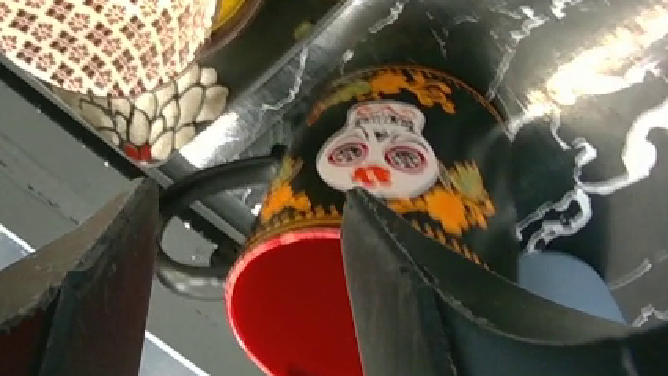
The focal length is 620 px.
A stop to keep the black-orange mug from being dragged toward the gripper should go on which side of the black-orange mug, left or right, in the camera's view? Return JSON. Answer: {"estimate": "left"}
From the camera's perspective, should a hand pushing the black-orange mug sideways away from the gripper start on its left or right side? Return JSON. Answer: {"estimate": "left"}
